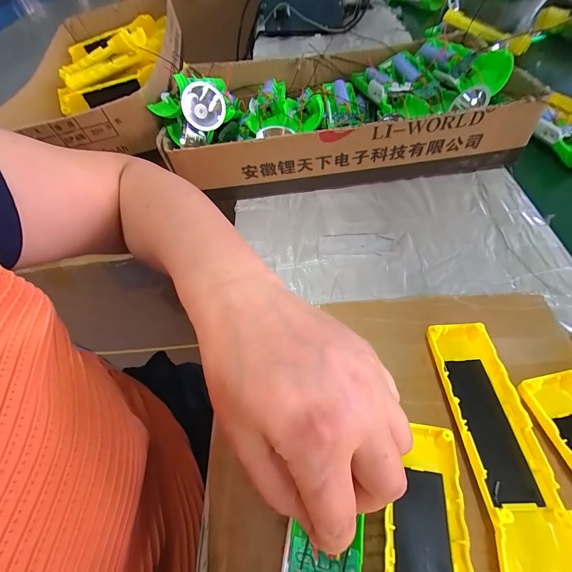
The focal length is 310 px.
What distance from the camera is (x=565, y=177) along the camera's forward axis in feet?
1.311

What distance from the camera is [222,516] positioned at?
0.203m

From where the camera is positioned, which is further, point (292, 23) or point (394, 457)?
point (292, 23)

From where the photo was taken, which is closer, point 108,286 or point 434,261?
point 434,261

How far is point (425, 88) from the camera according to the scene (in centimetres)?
39.6

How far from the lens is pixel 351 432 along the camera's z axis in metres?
0.126

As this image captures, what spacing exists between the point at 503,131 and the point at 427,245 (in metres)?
0.158

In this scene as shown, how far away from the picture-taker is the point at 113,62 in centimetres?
49.6

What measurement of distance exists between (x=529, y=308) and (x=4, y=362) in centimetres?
37.1

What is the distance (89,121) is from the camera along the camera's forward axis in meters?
0.356

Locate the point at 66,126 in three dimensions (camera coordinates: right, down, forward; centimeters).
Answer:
(-24.9, -18.1, 35.6)

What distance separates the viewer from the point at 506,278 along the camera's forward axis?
0.297 metres

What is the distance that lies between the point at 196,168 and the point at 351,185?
0.186 metres

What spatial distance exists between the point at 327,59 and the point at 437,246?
0.325m

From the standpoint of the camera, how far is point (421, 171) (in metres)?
0.382

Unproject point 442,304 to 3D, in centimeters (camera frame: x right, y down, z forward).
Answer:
(13.8, 1.7, 27.6)

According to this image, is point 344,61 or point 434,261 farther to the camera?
point 344,61

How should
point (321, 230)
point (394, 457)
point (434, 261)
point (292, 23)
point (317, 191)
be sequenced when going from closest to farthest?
point (394, 457)
point (434, 261)
point (321, 230)
point (317, 191)
point (292, 23)

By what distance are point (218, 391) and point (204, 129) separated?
0.293 meters

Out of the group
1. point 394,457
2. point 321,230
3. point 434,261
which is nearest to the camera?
point 394,457

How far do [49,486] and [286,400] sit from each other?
0.129 m

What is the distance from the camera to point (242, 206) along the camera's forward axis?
0.388m

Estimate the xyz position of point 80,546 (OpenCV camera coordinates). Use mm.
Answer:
(-102, 129, 155)
